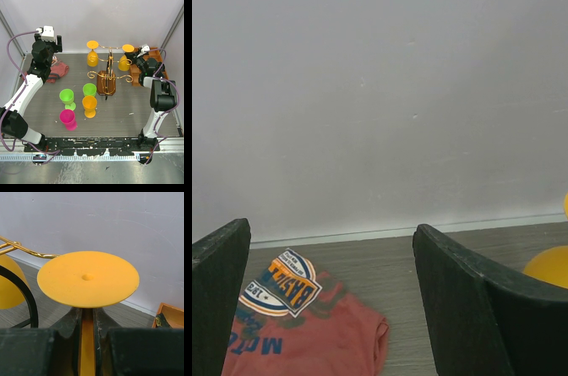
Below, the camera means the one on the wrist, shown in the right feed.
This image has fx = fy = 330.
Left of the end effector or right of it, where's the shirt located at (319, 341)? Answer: left
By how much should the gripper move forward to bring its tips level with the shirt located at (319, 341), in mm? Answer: 50 millimeters
